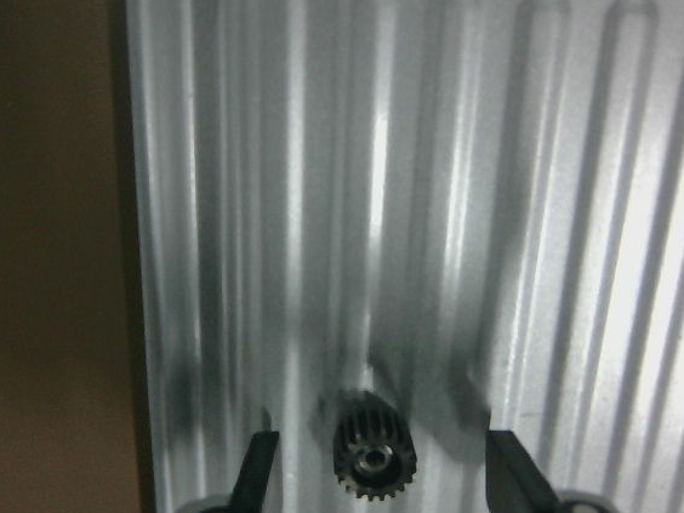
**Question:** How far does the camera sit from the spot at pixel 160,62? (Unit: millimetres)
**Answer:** 129 mm.

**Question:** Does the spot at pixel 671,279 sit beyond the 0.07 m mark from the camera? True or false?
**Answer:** True.

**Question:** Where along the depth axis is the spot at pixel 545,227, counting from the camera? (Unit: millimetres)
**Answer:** 140 mm.

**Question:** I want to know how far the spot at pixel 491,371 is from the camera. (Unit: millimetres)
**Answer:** 151 mm.

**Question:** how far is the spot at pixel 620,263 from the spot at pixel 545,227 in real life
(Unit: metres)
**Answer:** 0.022 m.

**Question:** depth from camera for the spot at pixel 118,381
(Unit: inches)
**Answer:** 6.0 in.

